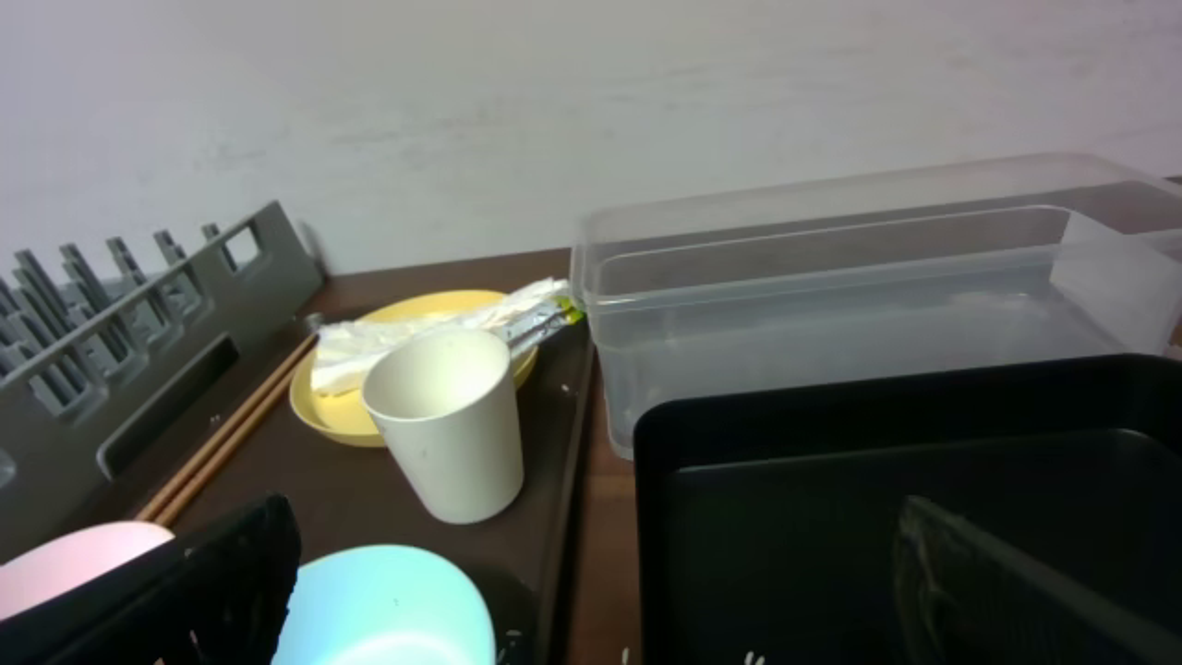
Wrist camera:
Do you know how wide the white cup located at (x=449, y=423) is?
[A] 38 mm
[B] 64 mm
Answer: B
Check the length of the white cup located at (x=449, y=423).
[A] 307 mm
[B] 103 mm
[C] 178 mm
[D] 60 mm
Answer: B
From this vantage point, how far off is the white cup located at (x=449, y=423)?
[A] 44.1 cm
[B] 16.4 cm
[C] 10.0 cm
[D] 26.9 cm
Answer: D
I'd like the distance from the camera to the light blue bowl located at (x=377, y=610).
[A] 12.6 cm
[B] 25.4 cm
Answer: B
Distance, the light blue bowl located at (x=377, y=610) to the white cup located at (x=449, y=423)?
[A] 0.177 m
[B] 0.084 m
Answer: B
